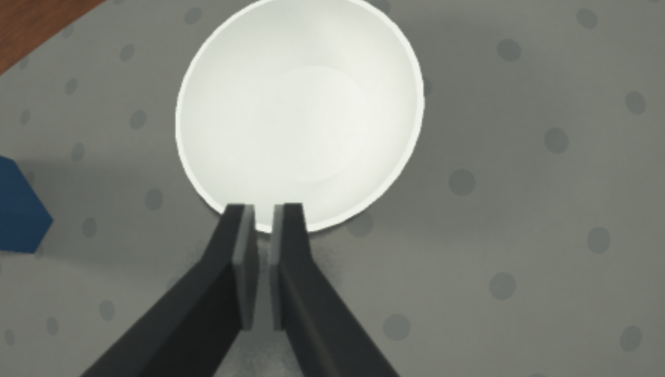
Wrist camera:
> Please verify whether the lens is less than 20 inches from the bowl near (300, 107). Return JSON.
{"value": true}
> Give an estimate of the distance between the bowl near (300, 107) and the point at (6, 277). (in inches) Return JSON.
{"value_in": 10.4}
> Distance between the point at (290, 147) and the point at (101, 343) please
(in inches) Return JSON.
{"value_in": 6.9}
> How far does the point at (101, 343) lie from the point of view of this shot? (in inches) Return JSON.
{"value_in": 9.7}
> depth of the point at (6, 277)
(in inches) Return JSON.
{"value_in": 10.8}
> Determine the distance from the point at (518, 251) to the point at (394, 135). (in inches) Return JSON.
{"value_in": 3.4}
